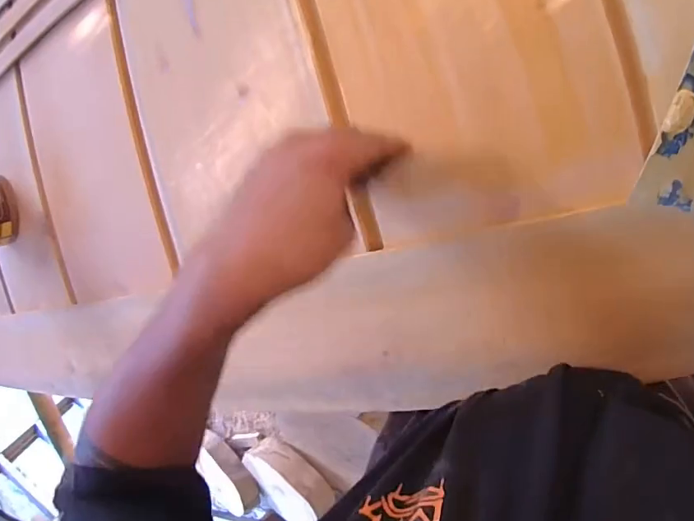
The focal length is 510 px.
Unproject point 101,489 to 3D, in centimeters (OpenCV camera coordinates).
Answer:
(-14.4, 13.7, 25.2)

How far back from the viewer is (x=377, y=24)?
33.8 centimetres

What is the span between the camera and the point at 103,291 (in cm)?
55.1

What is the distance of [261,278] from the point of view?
0.817 feet

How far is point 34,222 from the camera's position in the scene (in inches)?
23.48

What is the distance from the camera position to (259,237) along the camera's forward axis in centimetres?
24.1

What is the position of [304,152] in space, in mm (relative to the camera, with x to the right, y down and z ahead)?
(-23, -56, 261)

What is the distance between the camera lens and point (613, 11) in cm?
27.0

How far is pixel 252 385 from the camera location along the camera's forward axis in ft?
1.55

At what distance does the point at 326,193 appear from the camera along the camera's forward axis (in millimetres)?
253

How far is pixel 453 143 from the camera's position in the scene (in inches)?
13.46

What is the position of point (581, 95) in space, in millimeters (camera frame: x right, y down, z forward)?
(154, -107, 295)
